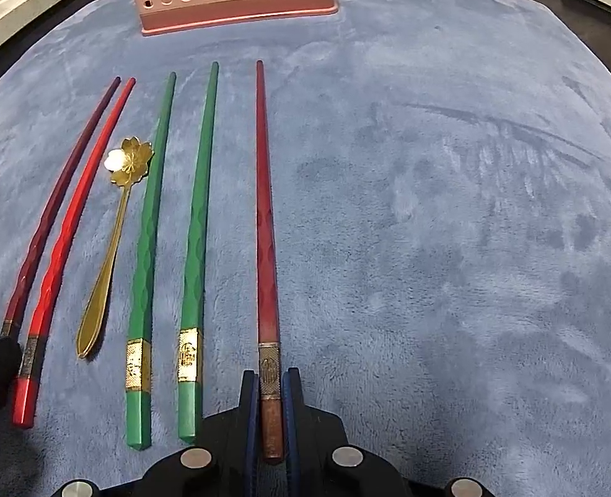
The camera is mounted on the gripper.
The Euclidean distance from the surface at column 250, row 173 to the surface at column 485, row 183 measures 11.6 centimeters.
Along the camera's viewing axis, the surface at column 54, row 3 is 45.7 centimeters out.
The direct distance between the surface at column 54, row 3 and the surface at column 40, row 226 works out to 58.4 centimeters.
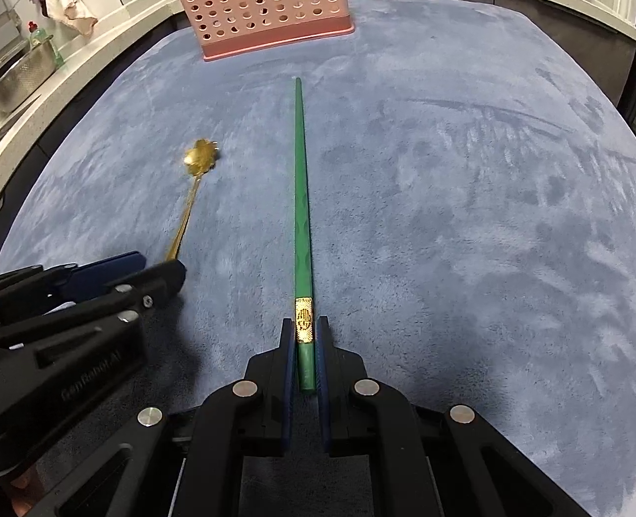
The Euclidean distance from the spoon near column 192, row 196 to the green chopstick near column 302, row 216 measures 8.1 centimeters.
Along the camera's viewing axis, the surface at column 166, row 299 is 13.7 centimeters out.
The direct distance between the blue mat near column 477, row 216 and the surface at column 374, row 98 works out to 12.1 centimeters.
